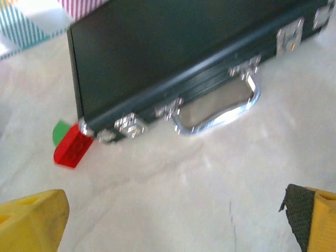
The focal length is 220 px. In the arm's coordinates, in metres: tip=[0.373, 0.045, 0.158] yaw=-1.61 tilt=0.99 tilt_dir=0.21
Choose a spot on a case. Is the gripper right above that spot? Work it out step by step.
Case: pixel (182, 54)
Going straight down, the gripper lands at: (231, 219)
Error right in the image ≈ -0.020 m
Error up in the image ≈ 0.155 m
Image right, in the arm's axes = (cos(yaw), sin(yaw)) = (cos(-1.61), sin(-1.61)) = (-0.039, -0.999)
Image up, in the arm's axes = (-sin(yaw), cos(yaw)) = (0.999, -0.039)
Move = error right · image right + error up · image up = -0.020 · (-0.039, -0.999) + 0.155 · (0.999, -0.039) = (0.156, 0.014) m
Target = tip + move = (0.373, 0.045) + (0.156, 0.014) = (0.529, 0.059) m
Distance to move = √(0.156² + 0.014²) = 0.157 m
Lined up (within 0.02 m)? 0.157 ≥ 0.02, so no
